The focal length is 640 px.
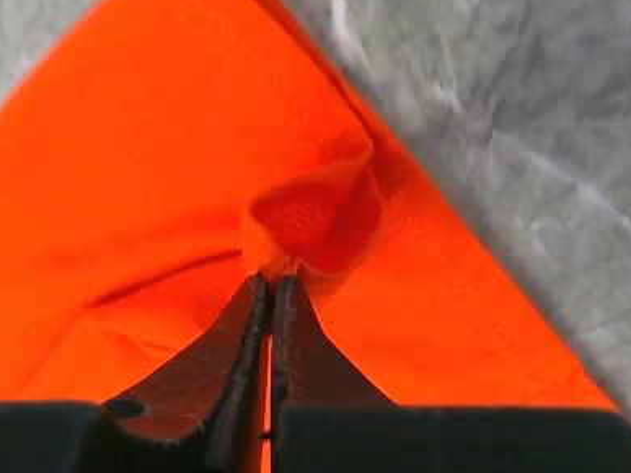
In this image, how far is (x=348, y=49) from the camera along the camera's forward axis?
0.166 meters

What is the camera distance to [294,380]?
0.087m

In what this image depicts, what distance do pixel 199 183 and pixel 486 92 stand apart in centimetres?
8.2

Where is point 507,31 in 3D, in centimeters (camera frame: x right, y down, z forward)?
(4.8, -5.1, 15.8)

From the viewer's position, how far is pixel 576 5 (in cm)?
15.3

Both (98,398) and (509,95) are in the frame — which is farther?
(98,398)

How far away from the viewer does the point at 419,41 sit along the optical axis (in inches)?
6.39

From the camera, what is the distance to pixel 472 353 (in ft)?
0.618

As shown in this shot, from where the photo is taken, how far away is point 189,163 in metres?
0.182

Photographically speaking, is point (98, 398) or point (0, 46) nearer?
point (0, 46)

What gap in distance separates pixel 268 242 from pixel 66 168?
6.9 cm

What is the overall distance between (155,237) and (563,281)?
0.118 metres

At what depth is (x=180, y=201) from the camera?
186mm

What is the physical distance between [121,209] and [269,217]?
0.050 m

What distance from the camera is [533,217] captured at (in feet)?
0.573

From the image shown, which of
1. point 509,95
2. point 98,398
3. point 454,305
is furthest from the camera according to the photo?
point 98,398

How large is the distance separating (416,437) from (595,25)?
0.149 metres

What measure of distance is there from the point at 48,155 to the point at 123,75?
0.036 m

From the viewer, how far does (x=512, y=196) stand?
17.3cm

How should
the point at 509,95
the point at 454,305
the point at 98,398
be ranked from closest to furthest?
the point at 509,95
the point at 454,305
the point at 98,398

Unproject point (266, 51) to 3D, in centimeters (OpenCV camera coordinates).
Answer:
(-1.3, -4.8, 16.6)

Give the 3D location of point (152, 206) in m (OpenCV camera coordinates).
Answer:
(-0.048, -0.009, 0.188)

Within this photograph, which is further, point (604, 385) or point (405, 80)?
point (604, 385)
